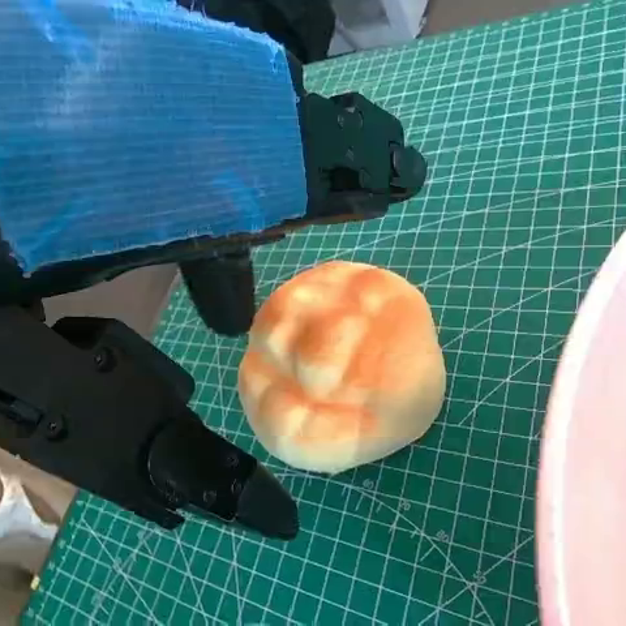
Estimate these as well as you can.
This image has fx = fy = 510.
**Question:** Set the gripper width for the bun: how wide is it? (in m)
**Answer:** 0.074 meters

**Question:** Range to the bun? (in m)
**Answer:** 0.165 meters

